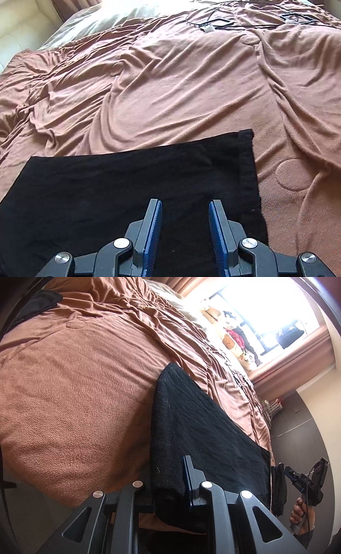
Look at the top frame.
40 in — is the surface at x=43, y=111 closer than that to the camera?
yes

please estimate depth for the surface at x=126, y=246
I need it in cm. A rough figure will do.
8 cm

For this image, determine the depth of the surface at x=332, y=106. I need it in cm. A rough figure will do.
27 cm

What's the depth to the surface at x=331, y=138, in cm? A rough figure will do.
25 cm

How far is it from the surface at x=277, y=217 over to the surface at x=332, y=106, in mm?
220 mm

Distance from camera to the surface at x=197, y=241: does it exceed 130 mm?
yes

